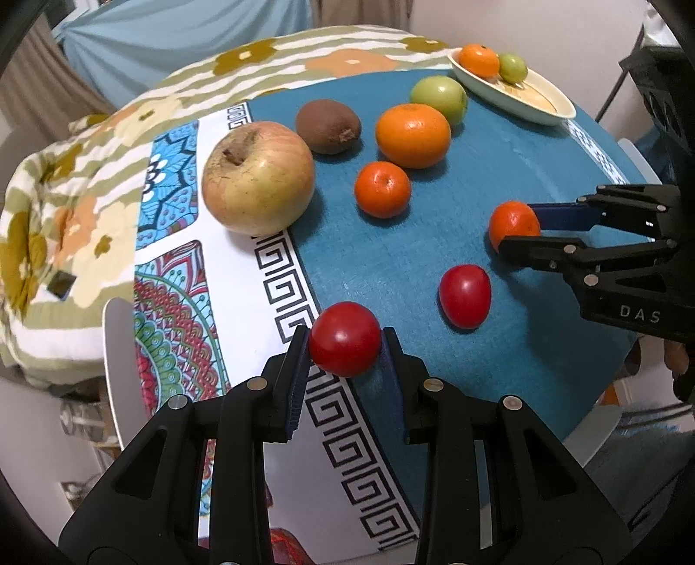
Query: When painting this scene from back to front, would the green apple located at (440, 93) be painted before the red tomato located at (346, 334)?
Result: Yes
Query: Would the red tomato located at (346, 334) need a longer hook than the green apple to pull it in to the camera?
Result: No
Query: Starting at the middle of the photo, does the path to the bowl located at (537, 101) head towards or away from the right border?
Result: Towards
